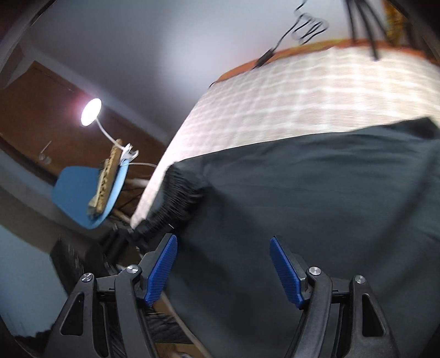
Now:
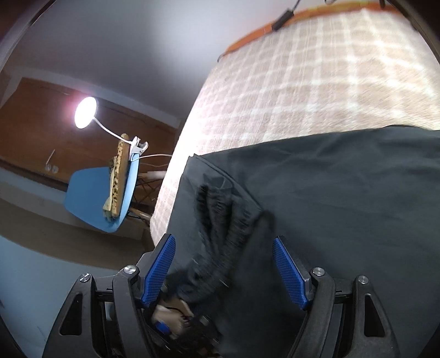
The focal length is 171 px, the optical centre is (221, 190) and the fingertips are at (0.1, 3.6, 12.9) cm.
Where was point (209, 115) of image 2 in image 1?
[193, 132]
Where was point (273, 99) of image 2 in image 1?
[240, 122]
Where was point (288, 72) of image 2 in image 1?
[256, 102]
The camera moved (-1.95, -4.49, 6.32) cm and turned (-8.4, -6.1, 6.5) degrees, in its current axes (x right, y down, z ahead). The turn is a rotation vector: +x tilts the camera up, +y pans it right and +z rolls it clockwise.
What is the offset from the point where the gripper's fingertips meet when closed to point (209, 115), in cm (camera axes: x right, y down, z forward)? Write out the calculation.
In image 1: (193, 132)
Lens distortion: small
With the camera's turn undone = (193, 132) rotated by (8.4, 6.1, -6.5) degrees = (202, 106)
Parallax in y = 106 - 115 = -9 px, too small to triangulate
Depth by eye ≈ 30.1 cm
Right of the camera ≈ -2.2 cm
Down from the camera ≈ -14.2 cm
From the fingertips = (right, down, depth) - fingertips = (-2.2, -14.2, 30.1) - (0.1, 3.6, 12.9) = (-2.3, -17.8, 17.2) cm
Between the fingers? no
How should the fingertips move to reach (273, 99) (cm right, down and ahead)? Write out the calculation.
In image 1: (240, 122)
Lens distortion: too large to triangulate
Depth by eye ≈ 18.3 cm
Right of the camera ≈ 6.5 cm
Down from the camera ≈ -11.3 cm
From the fingertips = (right, down, depth) - fingertips = (6.5, -11.3, 18.3) - (0.1, 3.6, 12.9) = (6.4, -14.9, 5.4) cm
Between the fingers? no
